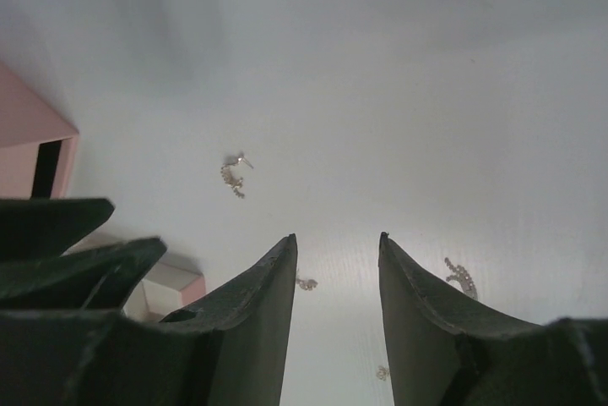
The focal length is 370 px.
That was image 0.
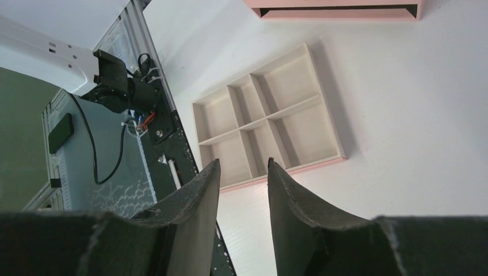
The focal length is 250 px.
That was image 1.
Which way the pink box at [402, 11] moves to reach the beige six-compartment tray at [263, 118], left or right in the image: left.
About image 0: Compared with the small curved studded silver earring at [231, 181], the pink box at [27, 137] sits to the left in the photo.
